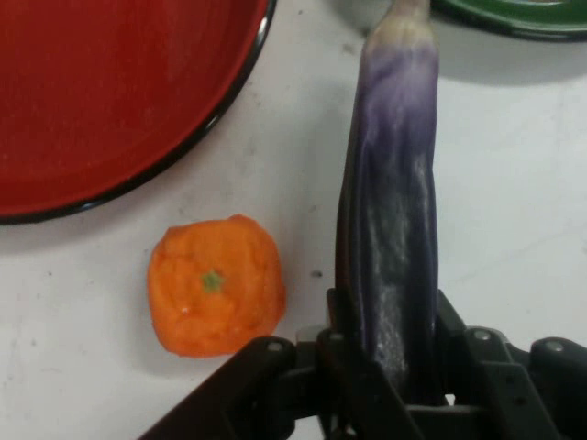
**Question:** Out of the orange @ (216, 285) and the spot at (43, 392), which one is the farther away?
**Answer:** spot at (43, 392)

**Question:** Estimate the distance from the camera to the spot at (52, 395). [inches] Leave out the unit.
**Answer:** 10.1

**Question:** Give me the direct distance from the eggplant @ (397, 211) to the orange @ (216, 285). [inches] Leave out the unit.
**Answer:** 3.5

**Question:** how much behind the eggplant @ (397, 211) is the spot at (246, 37)
[inches] Leave out the unit.
**Answer:** 2.9

**Question:** From the camera's point of view, which is nearer: the spot at (112, 152) or the spot at (221, 247)?
**Answer:** spot at (221, 247)

**Question:** Tell me how far into the scene the spot at (110, 382) sits, measured from the camera. [inches] Leave out the unit.
**Answer:** 10.1

**Question:** Can you tell how far the spot at (326, 154) is from the camera? [inches] Leave out the unit.
**Answer:** 10.3

